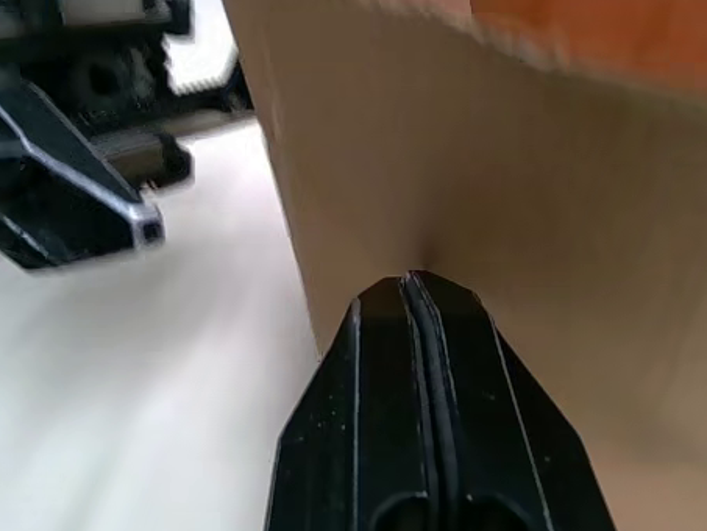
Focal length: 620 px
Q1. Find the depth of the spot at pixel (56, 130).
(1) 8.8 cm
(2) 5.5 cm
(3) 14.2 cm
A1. (1)

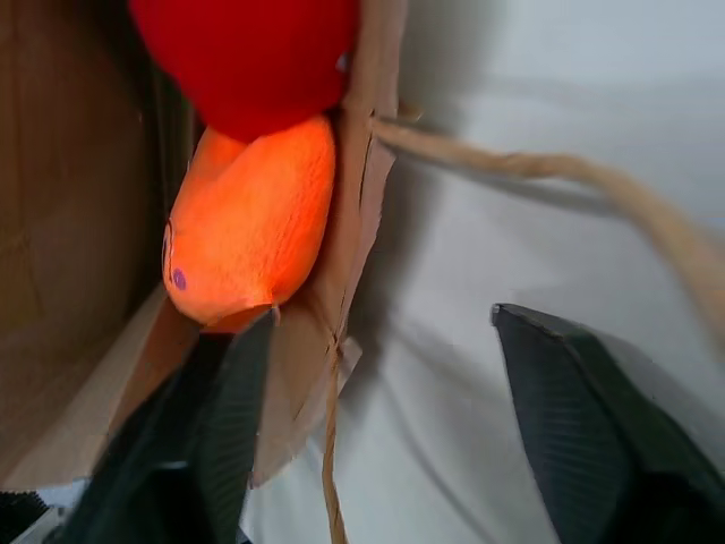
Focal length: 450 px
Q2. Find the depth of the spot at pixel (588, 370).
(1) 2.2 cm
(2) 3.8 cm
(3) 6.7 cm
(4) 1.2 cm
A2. (3)

